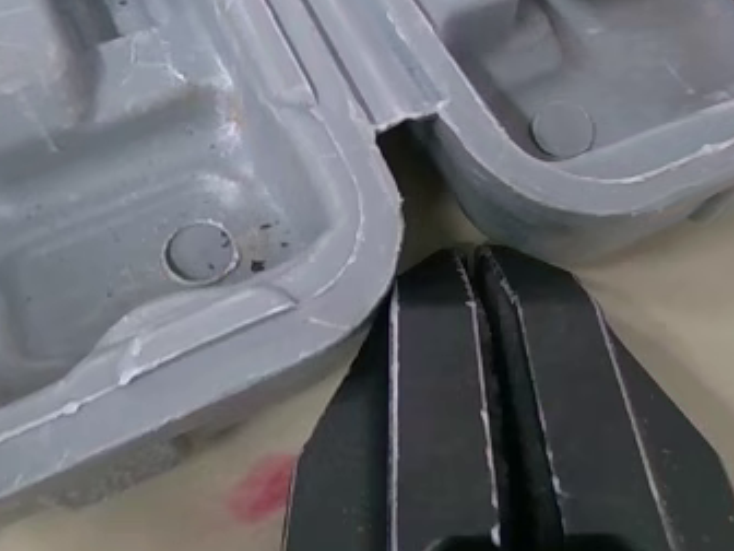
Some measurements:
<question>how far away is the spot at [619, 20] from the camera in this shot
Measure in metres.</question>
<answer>About 0.110 metres.</answer>
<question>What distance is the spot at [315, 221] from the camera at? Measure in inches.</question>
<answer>Somewhere near 3.4 inches.</answer>
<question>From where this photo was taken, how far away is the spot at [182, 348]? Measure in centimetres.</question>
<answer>Close to 7.5 centimetres.</answer>
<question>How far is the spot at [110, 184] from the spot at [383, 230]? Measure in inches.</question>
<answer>My estimate is 1.3 inches.</answer>
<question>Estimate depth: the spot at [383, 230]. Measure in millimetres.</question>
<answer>It's about 80 millimetres away.</answer>
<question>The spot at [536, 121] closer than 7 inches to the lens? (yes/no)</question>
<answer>Yes</answer>
